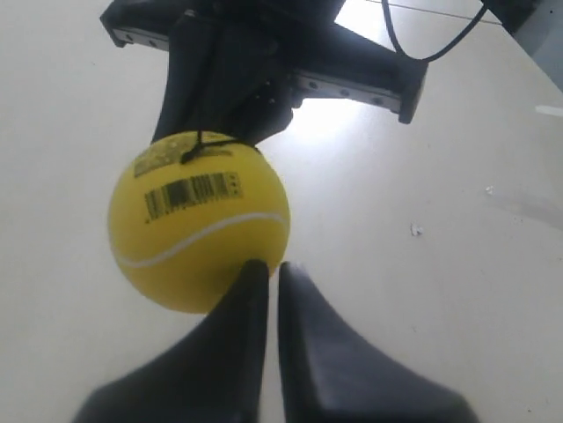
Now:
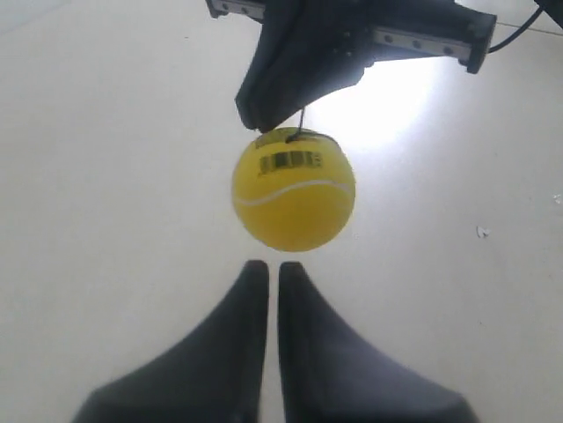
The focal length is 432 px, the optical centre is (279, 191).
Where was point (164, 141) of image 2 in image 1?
[78, 151]
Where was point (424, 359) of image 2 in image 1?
hidden
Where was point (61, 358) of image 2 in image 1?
out of view
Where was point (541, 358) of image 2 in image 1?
[475, 363]
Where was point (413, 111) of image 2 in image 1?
[350, 106]
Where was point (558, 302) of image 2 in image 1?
[491, 301]
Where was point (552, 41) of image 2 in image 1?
[485, 29]
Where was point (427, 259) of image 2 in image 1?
[361, 265]
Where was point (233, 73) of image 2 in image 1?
[160, 71]
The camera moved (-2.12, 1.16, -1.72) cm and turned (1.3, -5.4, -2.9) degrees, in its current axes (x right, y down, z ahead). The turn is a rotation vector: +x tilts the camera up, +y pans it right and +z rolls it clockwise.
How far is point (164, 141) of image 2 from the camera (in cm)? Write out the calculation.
Match in image 1: (78, 151)
Lens distortion: small
With the camera's turn undone = (78, 151) rotated by (-1.3, 5.4, 2.9) degrees = (128, 153)
Parallax in x = 128 − 164 = -36 px
Pixels from centre = 128 − 279 = -151 px
Depth = (focal length × move right − pixels from centre × move ahead) ÷ parallax = (432 × (-2.12) − (-151) × (-1.72)) ÷ (-36) = (-915.84 − 259.72) ÷ (-36) = -1175.56 ÷ (-36) = 32.7 cm
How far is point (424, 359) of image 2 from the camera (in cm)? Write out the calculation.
Match in image 1: hidden, so can't triangulate
Depth by eye ≈ 22.1 cm
